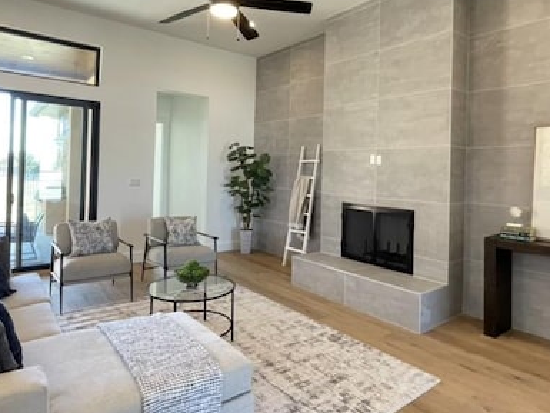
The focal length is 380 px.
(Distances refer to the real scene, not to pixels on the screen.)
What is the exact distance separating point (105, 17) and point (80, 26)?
13.6 inches

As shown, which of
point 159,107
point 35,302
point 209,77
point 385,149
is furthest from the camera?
point 159,107

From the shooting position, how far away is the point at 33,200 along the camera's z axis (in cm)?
520

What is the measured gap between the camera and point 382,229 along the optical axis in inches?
175

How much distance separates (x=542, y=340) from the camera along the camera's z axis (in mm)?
3441

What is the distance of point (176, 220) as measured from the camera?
16.0 feet

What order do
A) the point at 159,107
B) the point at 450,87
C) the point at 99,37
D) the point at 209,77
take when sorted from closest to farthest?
the point at 450,87 < the point at 99,37 < the point at 209,77 < the point at 159,107

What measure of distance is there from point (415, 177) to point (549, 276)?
147 centimetres

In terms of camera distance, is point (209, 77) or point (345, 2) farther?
point (209, 77)

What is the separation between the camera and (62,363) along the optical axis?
1.99m

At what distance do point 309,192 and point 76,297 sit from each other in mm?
3268

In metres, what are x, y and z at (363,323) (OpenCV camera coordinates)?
(0.86, 1.10, 3.80)

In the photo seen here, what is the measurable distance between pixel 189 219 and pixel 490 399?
359 centimetres

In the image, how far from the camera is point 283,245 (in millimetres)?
6429

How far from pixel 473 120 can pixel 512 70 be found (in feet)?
1.90

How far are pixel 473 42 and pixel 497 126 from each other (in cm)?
93

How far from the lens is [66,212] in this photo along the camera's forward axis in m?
5.44

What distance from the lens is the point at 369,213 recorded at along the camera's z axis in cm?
458

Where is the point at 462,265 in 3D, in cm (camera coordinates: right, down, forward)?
(196, 58, 400)

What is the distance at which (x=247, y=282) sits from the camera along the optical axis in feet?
16.5

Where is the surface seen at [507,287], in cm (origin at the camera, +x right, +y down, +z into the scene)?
(220, 74, 362)

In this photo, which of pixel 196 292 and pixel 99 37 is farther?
pixel 99 37

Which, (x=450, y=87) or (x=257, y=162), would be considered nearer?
(x=450, y=87)
